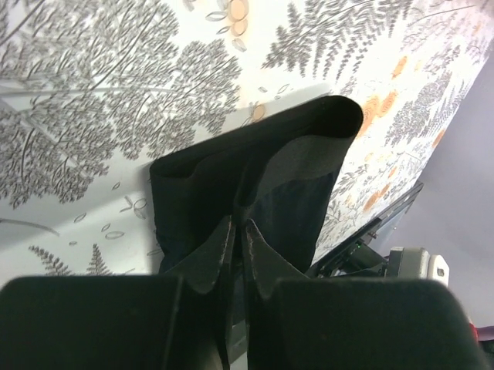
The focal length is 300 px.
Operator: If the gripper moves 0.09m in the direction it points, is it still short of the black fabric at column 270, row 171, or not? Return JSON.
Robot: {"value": false}
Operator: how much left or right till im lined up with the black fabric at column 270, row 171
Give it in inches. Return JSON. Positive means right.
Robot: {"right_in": 0.8}
